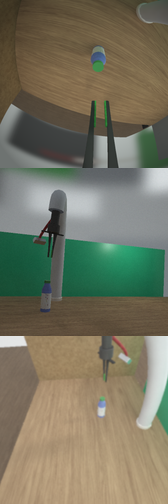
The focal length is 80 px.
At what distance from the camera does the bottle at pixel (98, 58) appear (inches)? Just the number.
9
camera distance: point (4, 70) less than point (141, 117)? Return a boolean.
true
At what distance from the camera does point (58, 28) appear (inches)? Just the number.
11
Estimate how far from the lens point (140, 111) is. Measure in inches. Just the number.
23
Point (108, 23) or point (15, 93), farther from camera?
point (15, 93)
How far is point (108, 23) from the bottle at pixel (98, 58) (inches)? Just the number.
7
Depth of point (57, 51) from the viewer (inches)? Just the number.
14
